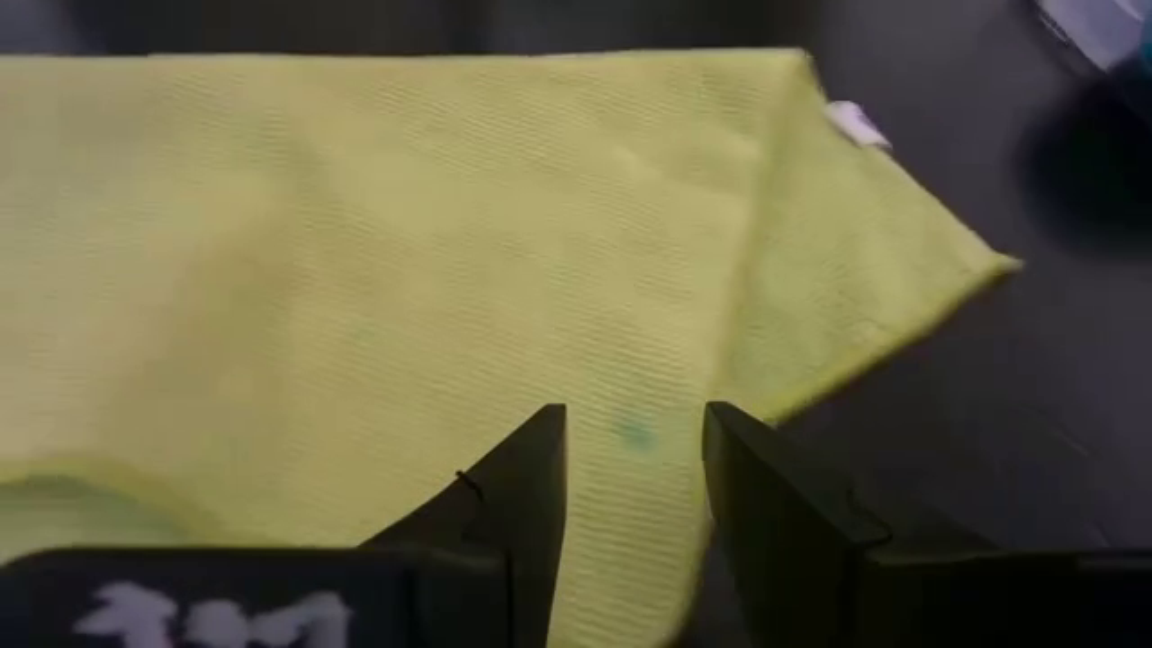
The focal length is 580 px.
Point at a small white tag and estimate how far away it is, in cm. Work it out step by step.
Position in the image: (846, 116)
Opposite edges: (834, 102), (878, 147)
Apparent span = √((878 − 834)² + (147 − 102)²) = 63 px
Physical span ≈ 2.3 cm
Depth = focal length × physical span ÷ apparent span = 580 × 2.3 ÷ 63 = 21.2 cm
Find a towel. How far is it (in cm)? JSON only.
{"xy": [350, 252], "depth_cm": 16.4}
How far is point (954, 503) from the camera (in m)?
0.145
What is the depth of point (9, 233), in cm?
15.9
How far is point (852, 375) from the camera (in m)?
0.161
